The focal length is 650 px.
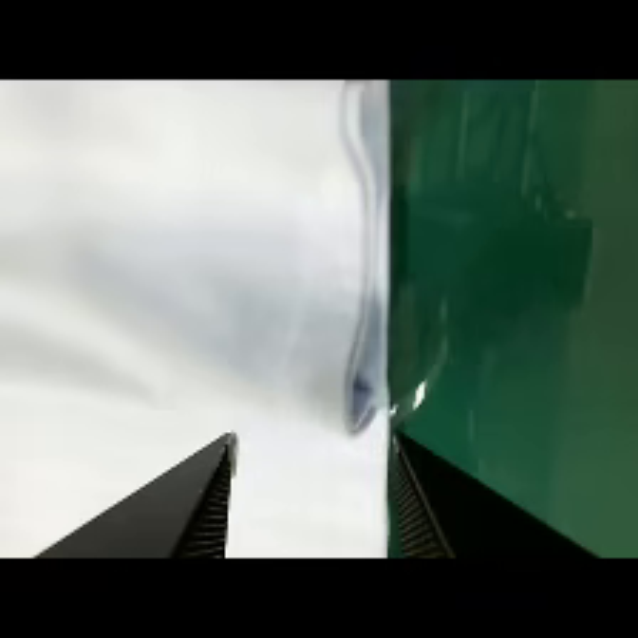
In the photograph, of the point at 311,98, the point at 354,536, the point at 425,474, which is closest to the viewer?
the point at 425,474

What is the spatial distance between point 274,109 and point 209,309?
7.3 centimetres

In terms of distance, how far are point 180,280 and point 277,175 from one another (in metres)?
0.055

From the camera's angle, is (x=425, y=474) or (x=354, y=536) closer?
(x=425, y=474)

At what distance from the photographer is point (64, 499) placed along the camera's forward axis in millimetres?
323

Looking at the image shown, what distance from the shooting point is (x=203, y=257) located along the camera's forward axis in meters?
0.235

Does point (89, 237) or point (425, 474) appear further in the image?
point (89, 237)

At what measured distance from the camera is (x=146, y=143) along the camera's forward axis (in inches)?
9.43

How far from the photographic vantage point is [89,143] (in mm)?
244

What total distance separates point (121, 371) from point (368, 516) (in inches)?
4.91

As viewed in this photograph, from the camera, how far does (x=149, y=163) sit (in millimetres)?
242

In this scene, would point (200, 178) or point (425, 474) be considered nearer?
point (425, 474)

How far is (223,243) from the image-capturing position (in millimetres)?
230

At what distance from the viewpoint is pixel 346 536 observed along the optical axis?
293 millimetres

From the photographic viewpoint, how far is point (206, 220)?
0.232 meters

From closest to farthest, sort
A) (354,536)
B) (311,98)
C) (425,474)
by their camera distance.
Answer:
(425,474) < (311,98) < (354,536)

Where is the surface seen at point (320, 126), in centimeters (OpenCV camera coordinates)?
(1.4, -7.2, 20.7)

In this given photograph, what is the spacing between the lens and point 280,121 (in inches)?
8.37

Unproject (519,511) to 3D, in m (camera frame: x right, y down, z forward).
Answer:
(0.046, 0.030, 0.124)

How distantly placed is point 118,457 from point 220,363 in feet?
0.286

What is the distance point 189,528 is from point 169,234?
0.496 feet

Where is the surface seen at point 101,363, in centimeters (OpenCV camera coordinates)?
(-7.6, 0.4, 28.4)

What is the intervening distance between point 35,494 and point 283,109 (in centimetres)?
22.4
